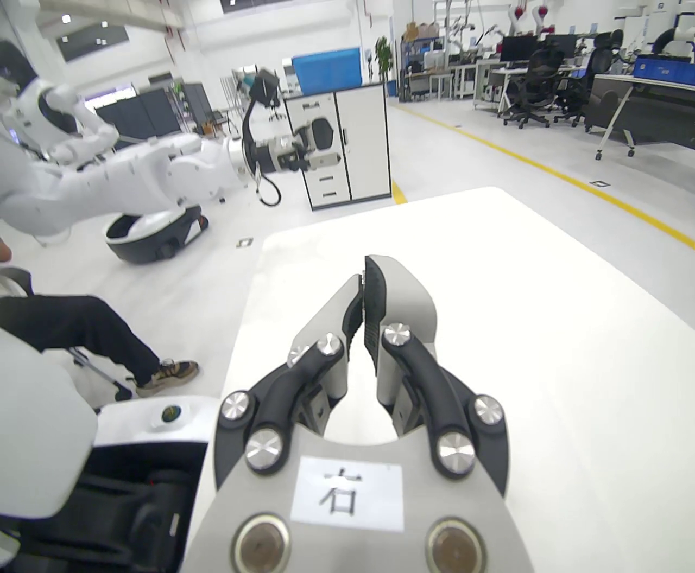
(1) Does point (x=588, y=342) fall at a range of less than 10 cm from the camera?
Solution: No
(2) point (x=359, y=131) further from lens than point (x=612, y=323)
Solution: Yes
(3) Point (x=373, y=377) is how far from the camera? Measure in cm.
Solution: 30.9 cm
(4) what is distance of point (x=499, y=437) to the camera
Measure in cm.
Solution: 6.2 cm
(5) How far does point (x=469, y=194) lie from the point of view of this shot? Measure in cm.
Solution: 61.8 cm
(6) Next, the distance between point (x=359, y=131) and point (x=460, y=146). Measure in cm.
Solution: 182.3 cm
